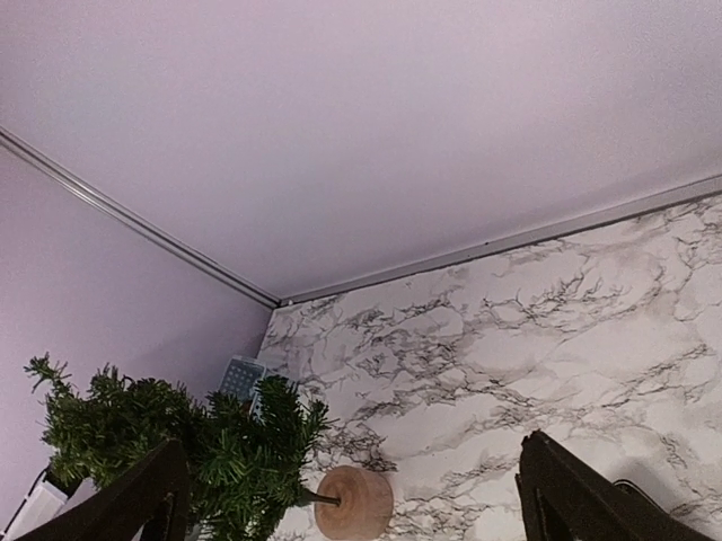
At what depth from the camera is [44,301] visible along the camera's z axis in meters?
0.69

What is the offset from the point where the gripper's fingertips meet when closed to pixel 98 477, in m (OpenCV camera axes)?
(-0.219, 0.129, 0.159)

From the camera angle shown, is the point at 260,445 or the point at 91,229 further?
the point at 91,229

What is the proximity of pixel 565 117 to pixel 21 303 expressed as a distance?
1044mm

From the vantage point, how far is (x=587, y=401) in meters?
0.34

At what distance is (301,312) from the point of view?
35.51 inches

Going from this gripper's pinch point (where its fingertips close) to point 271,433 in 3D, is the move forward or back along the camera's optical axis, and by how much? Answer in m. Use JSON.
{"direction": "forward", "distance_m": 0.267}

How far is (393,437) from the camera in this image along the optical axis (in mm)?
514

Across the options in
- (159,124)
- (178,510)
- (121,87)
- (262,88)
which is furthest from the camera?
(159,124)

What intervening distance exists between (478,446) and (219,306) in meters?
0.77

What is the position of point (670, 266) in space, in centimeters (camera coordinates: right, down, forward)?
(35.0, -0.2, 32.7)

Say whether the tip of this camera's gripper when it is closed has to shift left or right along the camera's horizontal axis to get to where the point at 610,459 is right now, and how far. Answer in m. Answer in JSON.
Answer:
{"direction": "right", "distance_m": 0.250}

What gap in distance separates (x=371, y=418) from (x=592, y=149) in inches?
19.00

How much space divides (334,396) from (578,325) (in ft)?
1.40

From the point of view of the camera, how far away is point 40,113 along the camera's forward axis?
572 millimetres

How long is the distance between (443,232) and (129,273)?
28.72 inches

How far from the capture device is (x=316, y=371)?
0.74 m

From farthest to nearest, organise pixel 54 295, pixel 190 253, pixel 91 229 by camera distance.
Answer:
pixel 190 253 > pixel 91 229 > pixel 54 295

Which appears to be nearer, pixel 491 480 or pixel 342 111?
pixel 491 480

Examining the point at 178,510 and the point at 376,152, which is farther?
the point at 376,152

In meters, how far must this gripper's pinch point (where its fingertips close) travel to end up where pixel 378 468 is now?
0.47

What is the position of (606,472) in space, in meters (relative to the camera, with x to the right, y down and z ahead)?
(0.246, 0.197, 0.283)

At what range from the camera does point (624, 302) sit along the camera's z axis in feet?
1.17

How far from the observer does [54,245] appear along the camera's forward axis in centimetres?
72.7

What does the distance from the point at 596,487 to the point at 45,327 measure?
38.21 inches

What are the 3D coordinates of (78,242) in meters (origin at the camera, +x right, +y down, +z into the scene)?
(-0.648, -0.060, 0.768)

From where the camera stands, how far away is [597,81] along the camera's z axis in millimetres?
303
